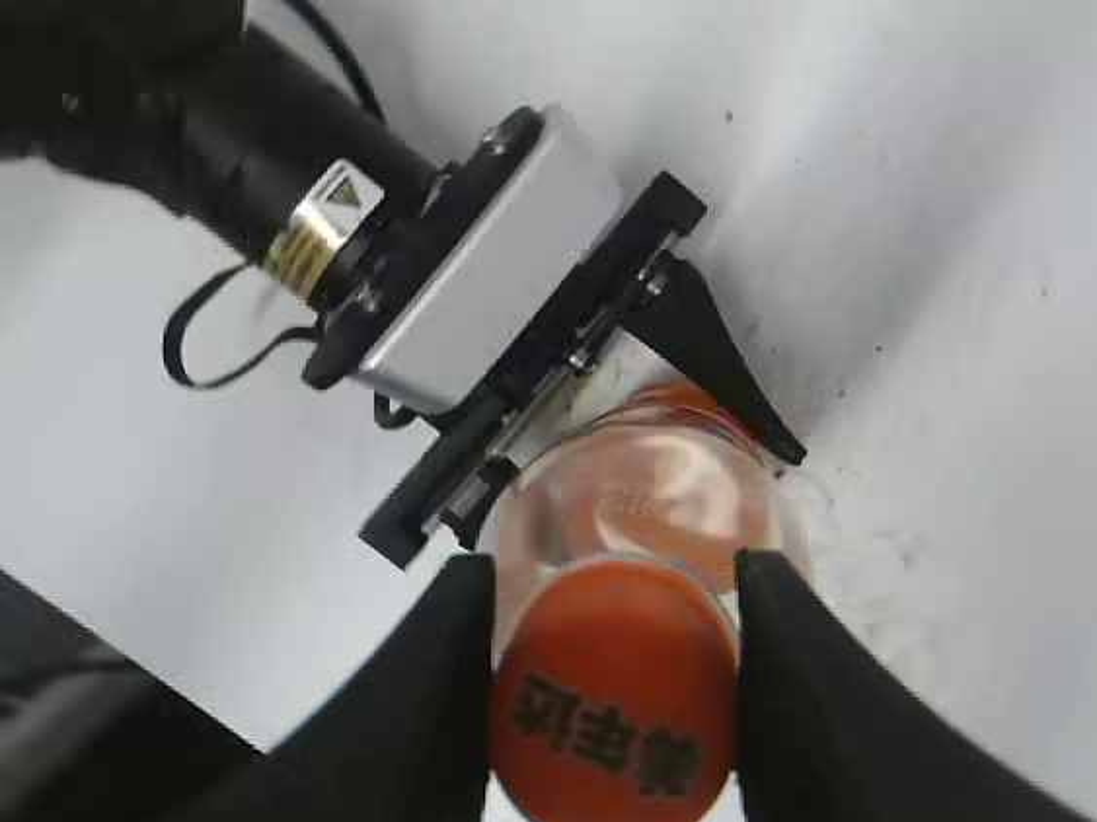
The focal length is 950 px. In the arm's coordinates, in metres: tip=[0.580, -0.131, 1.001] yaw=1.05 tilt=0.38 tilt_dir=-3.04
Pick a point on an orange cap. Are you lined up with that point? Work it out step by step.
Orange cap: at (612, 702)
Where the gripper would land: (618, 631)
Gap right in the picture ~ 0.004 m
Gap up in the picture ~ -0.001 m
Picture right, in the arm's axes = (cos(yaw), sin(yaw)) = (cos(1.05), sin(1.05)) = (0.498, 0.867)
Picture up, in the arm's axes = (-sin(yaw), cos(yaw)) = (-0.867, 0.498)
Move = gap right * picture right + gap up * picture up = 0.004 * (0.498, 0.867) + (-0.001) * (-0.867, 0.498) = (0.003, 0.003) m
New position = tip + move = (0.580, -0.131) + (0.003, 0.003) = (0.583, -0.128) m
Length of the move = sqrt(0.003**2 + 0.003**2) = 0.004 m
Lined up (within 0.02 m)? 0.004 < 0.02, so yes
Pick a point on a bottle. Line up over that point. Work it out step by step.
Bottle: at (599, 780)
Where the gripper would land: (618, 631)
Gap right in the picture ~ 0.003 m
Gap up in the picture ~ -0.009 m
Picture right, in the arm's axes = (cos(yaw), sin(yaw)) = (cos(1.05), sin(1.05)) = (0.498, 0.867)
Picture up, in the arm's axes = (-sin(yaw), cos(yaw)) = (-0.867, 0.498)
Move = gap right * picture right + gap up * picture up = 0.003 * (0.498, 0.867) + (-0.009) * (-0.867, 0.498) = (0.009, -0.002) m
New position = tip + move = (0.580, -0.131) + (0.009, -0.002) = (0.589, -0.133) m
Length of the move = sqrt(0.009**2 + (-0.002)**2) = 0.009 m
Lined up already (within 0.02 m)? 0.009 < 0.02, so yes
